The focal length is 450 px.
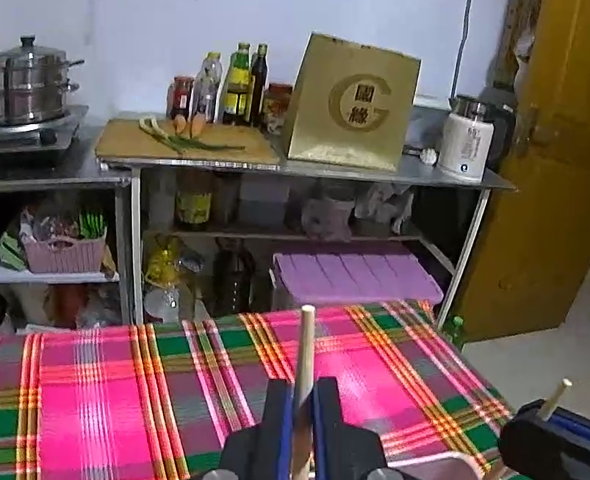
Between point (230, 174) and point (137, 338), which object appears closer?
point (137, 338)

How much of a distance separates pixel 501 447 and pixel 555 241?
179.9cm

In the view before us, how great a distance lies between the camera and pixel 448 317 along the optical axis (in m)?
1.51

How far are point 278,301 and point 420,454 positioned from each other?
1.02m

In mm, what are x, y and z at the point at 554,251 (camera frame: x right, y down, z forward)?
(1074, 29, 1656)

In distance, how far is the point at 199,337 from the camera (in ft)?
1.70

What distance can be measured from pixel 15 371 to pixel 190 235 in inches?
40.54

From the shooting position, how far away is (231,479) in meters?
0.08

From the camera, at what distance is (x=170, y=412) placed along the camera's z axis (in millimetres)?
410

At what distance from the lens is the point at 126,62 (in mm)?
1269

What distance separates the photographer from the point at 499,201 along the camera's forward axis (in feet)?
4.60

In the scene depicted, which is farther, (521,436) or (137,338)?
(137,338)

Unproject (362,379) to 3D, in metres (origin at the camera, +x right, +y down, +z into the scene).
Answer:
(0.077, 0.159, 0.496)

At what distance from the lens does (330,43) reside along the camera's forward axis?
100.0cm

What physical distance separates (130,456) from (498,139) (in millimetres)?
1263

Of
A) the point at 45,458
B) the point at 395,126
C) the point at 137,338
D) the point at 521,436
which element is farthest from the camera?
the point at 395,126

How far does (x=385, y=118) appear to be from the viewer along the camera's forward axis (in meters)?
1.10

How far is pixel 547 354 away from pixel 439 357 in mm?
1561

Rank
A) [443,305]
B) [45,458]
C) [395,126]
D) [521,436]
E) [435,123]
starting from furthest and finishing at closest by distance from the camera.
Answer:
1. [443,305]
2. [435,123]
3. [395,126]
4. [45,458]
5. [521,436]

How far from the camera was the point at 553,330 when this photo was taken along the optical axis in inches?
76.30

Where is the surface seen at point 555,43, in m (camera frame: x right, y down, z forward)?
(0.841, -0.659, 1.195)

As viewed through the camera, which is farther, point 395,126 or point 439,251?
point 439,251

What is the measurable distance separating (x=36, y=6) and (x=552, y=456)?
5.035ft
